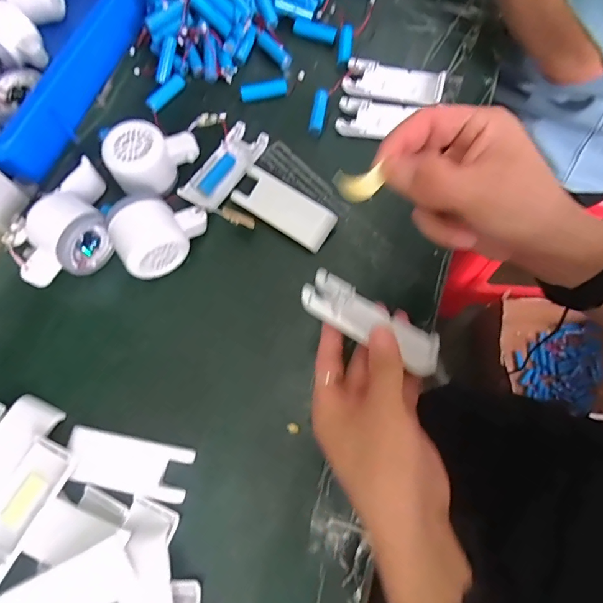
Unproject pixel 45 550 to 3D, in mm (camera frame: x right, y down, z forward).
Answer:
(-185, 179, 310)

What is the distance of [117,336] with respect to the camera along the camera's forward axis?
15.46 inches

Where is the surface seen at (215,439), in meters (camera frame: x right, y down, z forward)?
(-0.074, 0.118, 0.371)

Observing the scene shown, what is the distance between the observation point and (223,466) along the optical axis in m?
0.357

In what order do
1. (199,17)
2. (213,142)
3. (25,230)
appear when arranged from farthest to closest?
(199,17) → (213,142) → (25,230)

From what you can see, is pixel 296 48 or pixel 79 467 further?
pixel 296 48

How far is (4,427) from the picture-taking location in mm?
350

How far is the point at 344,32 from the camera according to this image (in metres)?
0.498

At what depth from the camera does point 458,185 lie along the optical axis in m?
0.240

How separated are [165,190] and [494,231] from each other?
1.016 feet

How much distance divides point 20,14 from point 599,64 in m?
0.604

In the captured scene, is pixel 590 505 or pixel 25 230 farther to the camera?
pixel 25 230

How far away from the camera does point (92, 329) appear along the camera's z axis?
39.3cm

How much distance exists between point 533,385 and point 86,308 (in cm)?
111.3

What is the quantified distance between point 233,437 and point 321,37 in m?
0.449

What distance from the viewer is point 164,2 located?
46.3cm

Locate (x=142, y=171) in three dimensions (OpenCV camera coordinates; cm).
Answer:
(-14.8, -12.0, 40.1)

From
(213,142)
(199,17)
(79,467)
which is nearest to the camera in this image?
(79,467)

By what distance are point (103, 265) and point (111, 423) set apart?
0.147 meters

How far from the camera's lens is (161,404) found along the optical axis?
37.6cm

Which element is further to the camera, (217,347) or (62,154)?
(62,154)

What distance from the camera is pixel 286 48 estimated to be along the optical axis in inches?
19.15

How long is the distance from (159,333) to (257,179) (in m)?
0.173
